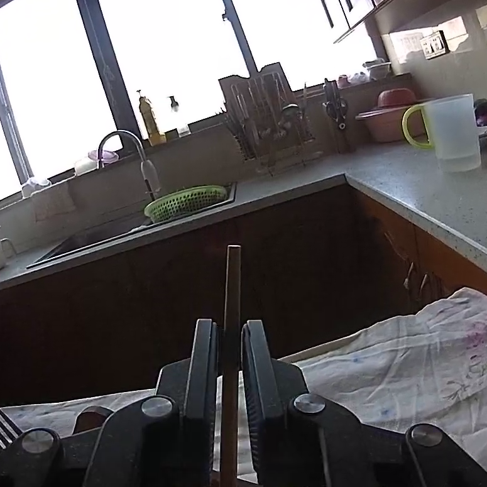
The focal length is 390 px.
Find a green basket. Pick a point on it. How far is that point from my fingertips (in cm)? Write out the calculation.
Where the fingertips would meet: pixel (222, 335), depth ~ 12.9 cm
Green basket: pixel (192, 200), depth ~ 117.6 cm
Forward = object depth - fingertip depth = 117.6 - 12.9 = 104.7 cm
Right of the fingertips ~ -8.3 cm
Down from the fingertips ~ -12.5 cm
Total distance = sqrt(forward**2 + right**2 + down**2) = sqrt(104.7**2 + (-8.3)**2 + (-12.5)**2) = 105.8 cm
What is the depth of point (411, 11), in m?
1.019
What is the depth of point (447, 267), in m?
0.504
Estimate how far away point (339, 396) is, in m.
0.322
